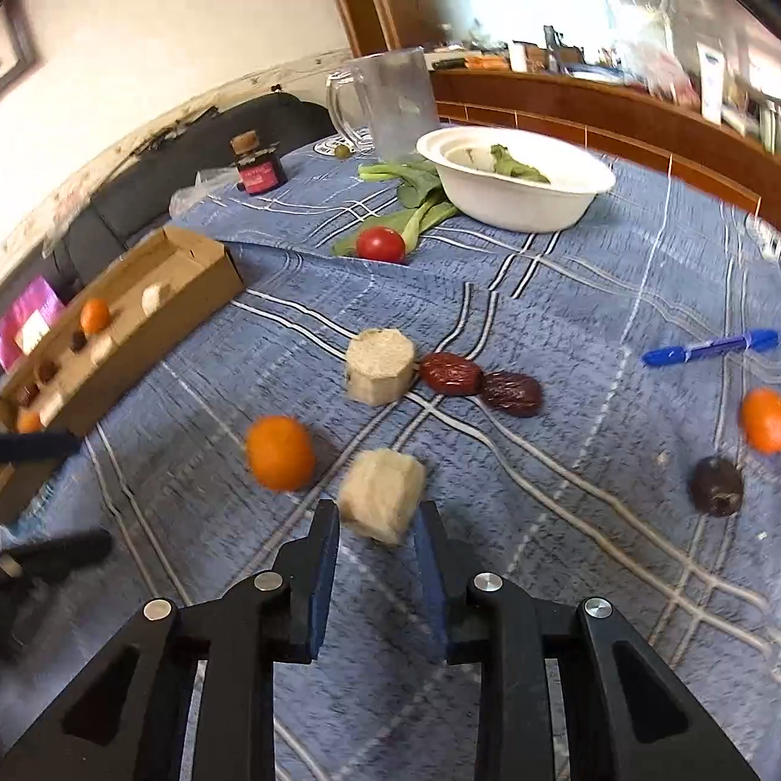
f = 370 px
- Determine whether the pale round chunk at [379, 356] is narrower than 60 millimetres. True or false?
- True.
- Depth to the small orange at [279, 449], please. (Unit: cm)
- 13.8 centimetres or so.
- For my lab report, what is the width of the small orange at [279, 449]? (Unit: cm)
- I'd say 2.6 centimetres.
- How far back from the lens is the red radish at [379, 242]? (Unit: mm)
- About 219 millimetres from the camera.
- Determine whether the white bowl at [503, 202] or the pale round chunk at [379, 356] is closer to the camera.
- Should be the pale round chunk.
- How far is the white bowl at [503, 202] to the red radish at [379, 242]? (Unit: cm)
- roughly 8.9 centimetres
